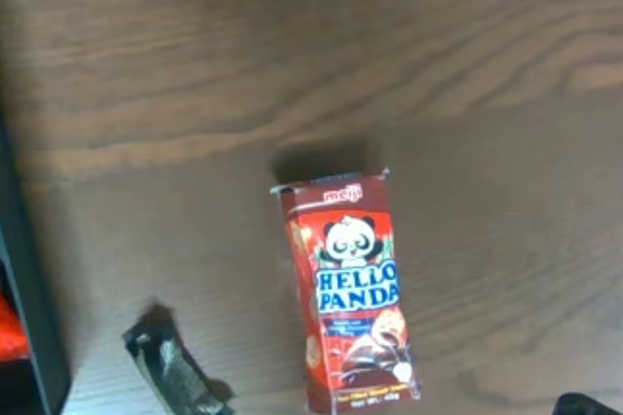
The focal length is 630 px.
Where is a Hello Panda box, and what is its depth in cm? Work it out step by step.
Pixel: (338, 211)
Endpoints: (329, 179), (368, 407)
Size in pixels = sqrt((368 - 329)**2 + (407 - 179)**2) = 231 px
True size ~ 14.1 cm
Depth = focal length * true size / size in pixels = 630 * 14.1 / 231 = 38.5 cm
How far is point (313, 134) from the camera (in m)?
0.427
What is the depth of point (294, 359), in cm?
42.1
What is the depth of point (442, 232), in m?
0.440
